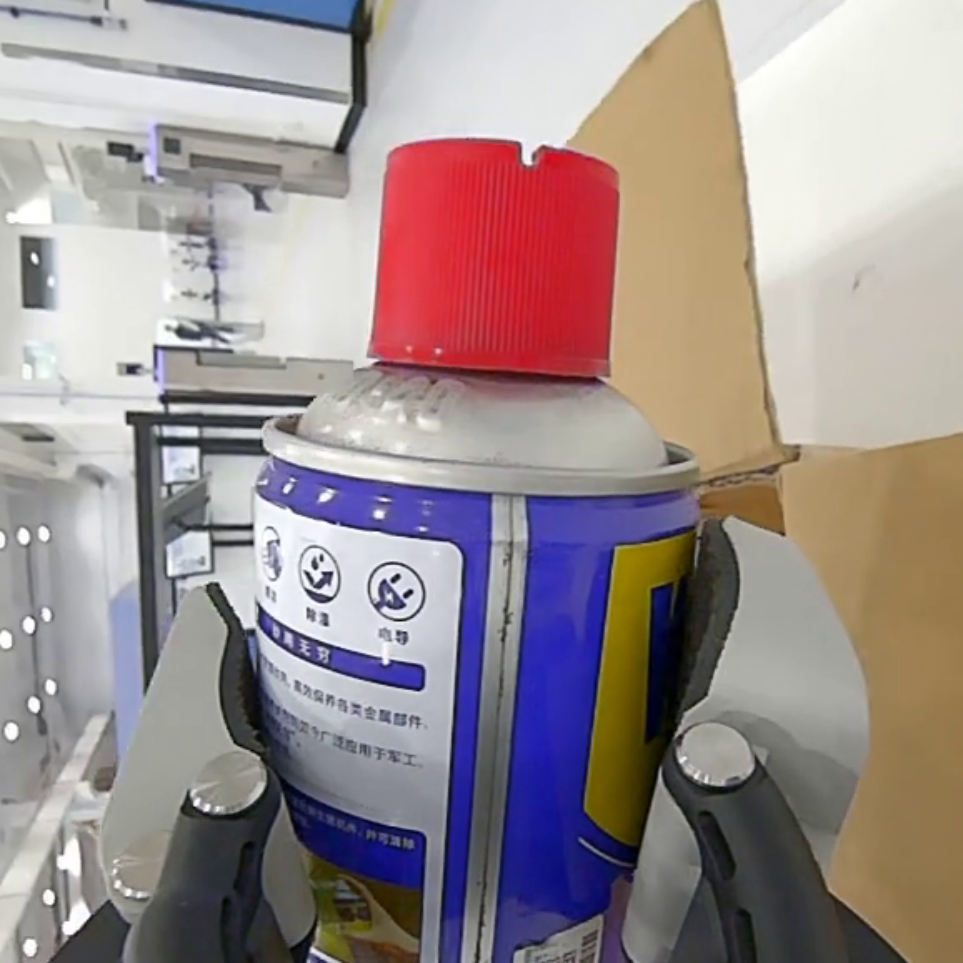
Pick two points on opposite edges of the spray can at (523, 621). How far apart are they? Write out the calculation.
True size ≈ 5.4 cm
Edges: (257, 602), (682, 633)
Size in pixels = √((682 - 257)² + (633 - 602)²) = 426 px
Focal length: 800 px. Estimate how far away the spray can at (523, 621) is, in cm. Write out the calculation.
Depth = focal length · true size / size in pixels = 800 · 5.4 / 426 = 10.1 cm
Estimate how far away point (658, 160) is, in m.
0.209
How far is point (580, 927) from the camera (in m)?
0.106
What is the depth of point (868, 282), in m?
0.364
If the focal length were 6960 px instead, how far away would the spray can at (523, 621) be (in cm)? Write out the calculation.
Depth = focal length · true size / size in pixels = 6960 · 5.4 / 426 = 88.2 cm
